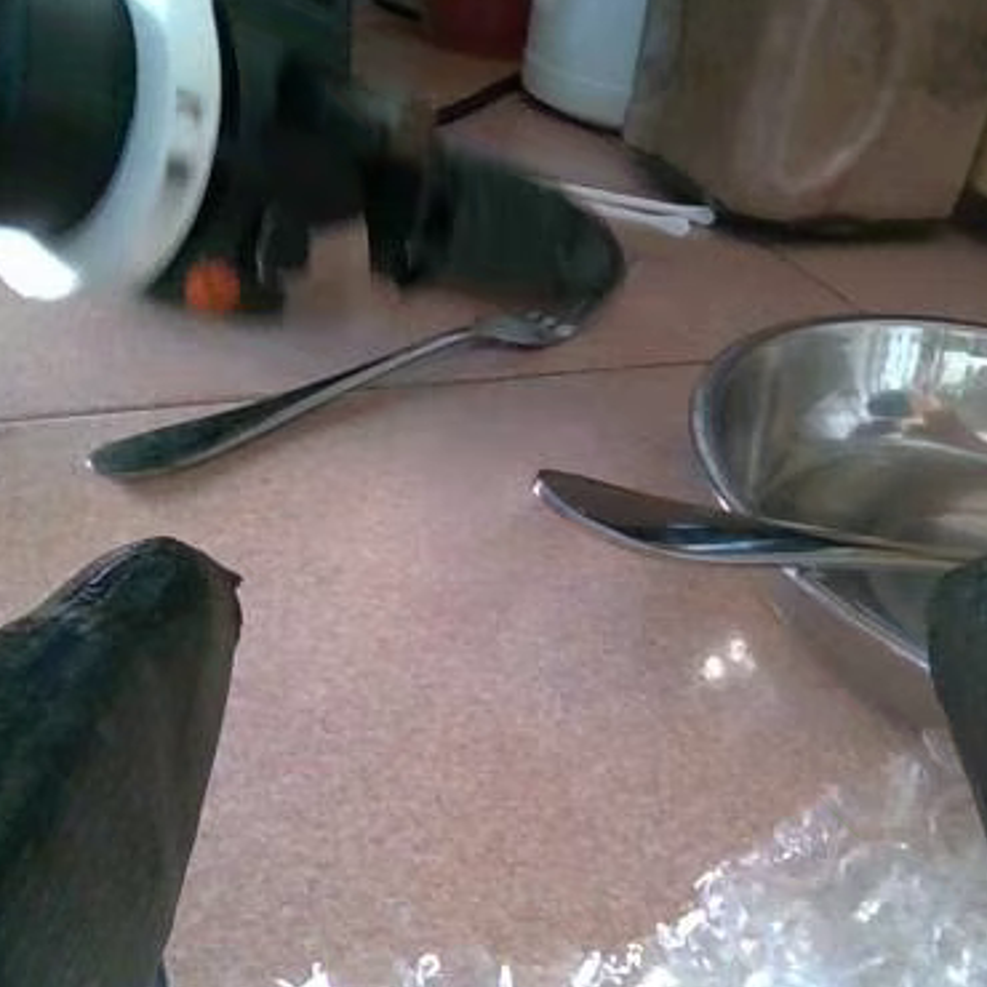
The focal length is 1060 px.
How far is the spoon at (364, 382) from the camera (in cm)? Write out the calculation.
Real size ≈ 12.8 cm
Edges: (98, 472), (588, 307)
Size in pixels = sqrt((588 - 98)^2 + (472 - 307)^2) = 517 px
Depth = focal length * real size / size in pixels = 1060 * 12.8 / 517 = 26.2 cm
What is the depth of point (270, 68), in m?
0.189
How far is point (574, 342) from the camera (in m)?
0.316
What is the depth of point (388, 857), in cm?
15.9
